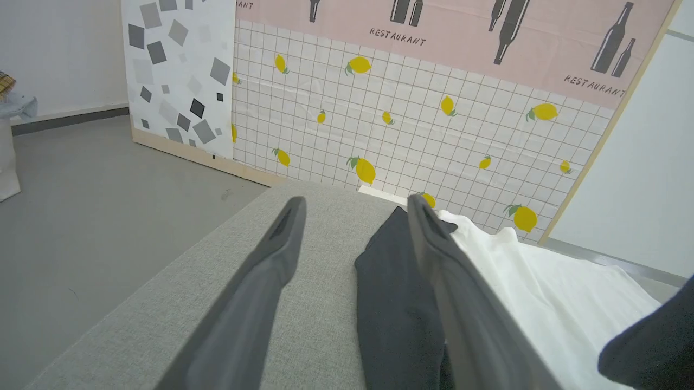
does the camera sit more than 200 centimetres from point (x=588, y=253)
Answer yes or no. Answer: No.
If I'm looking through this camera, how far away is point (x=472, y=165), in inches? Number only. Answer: 36.3
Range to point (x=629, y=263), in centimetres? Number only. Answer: 106.9
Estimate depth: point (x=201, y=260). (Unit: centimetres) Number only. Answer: 30.0
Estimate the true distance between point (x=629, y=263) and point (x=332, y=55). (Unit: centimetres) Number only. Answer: 148.6
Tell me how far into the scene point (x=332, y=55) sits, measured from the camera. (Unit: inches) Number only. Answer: 35.7
